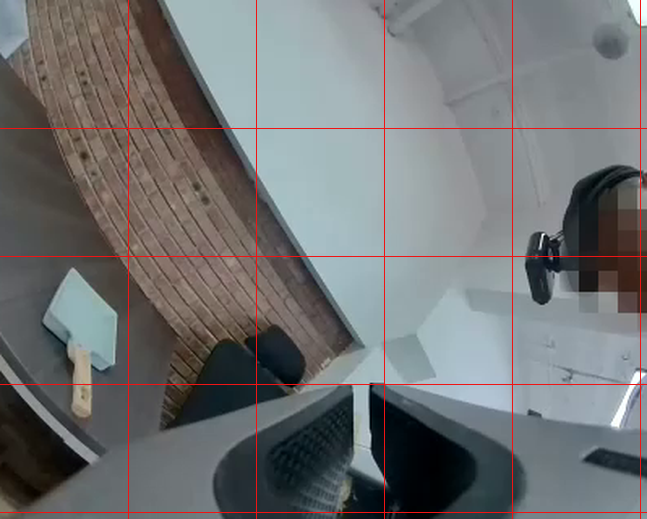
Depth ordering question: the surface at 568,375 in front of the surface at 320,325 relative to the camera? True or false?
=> False
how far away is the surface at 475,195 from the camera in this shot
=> 5.9 feet
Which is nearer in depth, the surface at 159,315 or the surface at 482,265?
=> The surface at 159,315
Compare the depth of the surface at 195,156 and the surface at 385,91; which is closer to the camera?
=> The surface at 195,156
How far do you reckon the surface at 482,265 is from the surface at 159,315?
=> 6.2 feet
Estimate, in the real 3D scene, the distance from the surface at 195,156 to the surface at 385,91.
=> 3.7 feet
